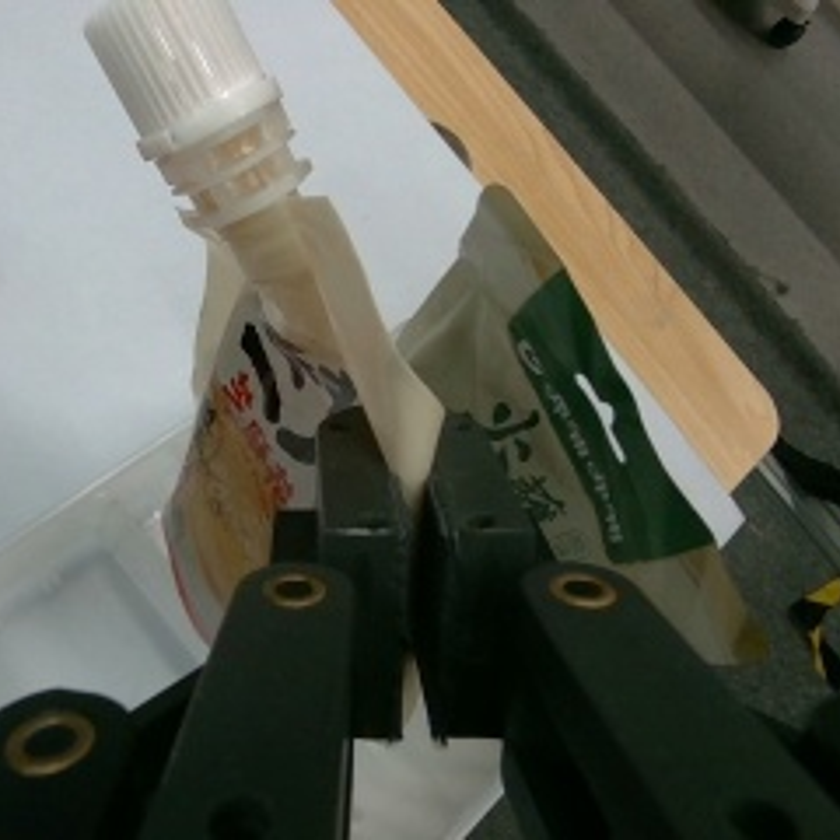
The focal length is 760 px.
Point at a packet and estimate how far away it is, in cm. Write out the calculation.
Location: (502, 341)
Endpoints: (456, 268), (720, 664)
Apparent span = sqrt((720 - 456)^2 + (664 - 268)^2) = 476 px
True span: about 13.0 cm
Distance = focal length * true span / apparent span = 760 * 13.0 / 476 = 20.8 cm
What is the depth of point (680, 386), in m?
0.425
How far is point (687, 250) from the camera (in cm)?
130.4
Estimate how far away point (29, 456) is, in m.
0.294
